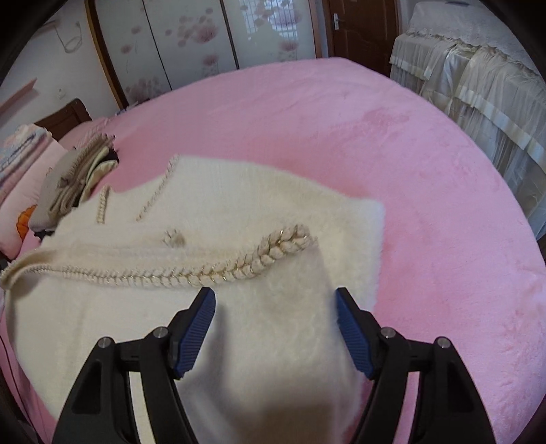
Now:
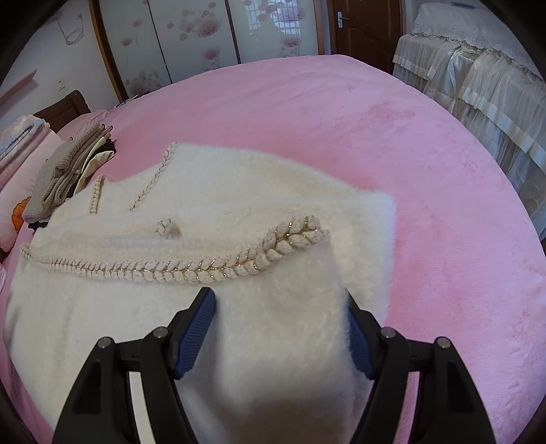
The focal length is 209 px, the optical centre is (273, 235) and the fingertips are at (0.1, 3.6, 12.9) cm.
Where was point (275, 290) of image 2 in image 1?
[270, 292]
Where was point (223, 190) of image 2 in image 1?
[225, 201]
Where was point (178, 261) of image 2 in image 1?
[183, 267]
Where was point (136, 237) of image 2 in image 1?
[143, 246]
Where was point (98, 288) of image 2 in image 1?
[110, 293]
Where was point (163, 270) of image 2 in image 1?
[169, 276]
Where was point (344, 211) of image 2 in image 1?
[335, 218]
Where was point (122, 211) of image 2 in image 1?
[129, 222]
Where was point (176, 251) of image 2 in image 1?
[181, 258]
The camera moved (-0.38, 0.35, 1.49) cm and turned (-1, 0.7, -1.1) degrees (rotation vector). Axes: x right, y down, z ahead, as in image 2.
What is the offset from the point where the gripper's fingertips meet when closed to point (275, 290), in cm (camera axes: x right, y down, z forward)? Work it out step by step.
In image 1: (270, 292)
Lens distortion: small
Corrected for the turn = (270, 292) rotated by (1, -0.7, 1.1) degrees = (266, 288)
Parallax in x = 266 − 275 = -9 px, too small to triangulate
Depth by eye ≈ 11.1 cm
Right of the camera = (x − centre x) × depth / focal length = (275 − 273) × 11.1 / 209 = 0.1 cm
Down from the camera = (y − centre y) × depth / focal length = (290 − 235) × 11.1 / 209 = 2.9 cm
From the fingertips = (right, down, depth) − fingertips = (0.1, 2.9, 11.1) − (0.1, 3.6, 12.9) = (0.0, -0.7, -1.8) cm
Between the fingers? maybe
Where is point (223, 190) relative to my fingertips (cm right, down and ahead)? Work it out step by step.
In image 1: (225, 201)
Lens distortion: small
Corrected for the turn = (225, 201) rotated by (1, -0.7, 1.1) degrees = (223, 196)
Parallax in y = 196 − 190 = 6 px, too small to triangulate
Depth by eye ≈ 18.7 cm
Right of the camera ≈ -4.6 cm
Down from the camera ≈ -4.2 cm
From the fingertips = (right, down, depth) − fingertips = (-4.6, -4.2, 18.7) − (0.1, 3.6, 12.9) = (-4.7, -7.8, 5.8) cm
Between the fingers? no
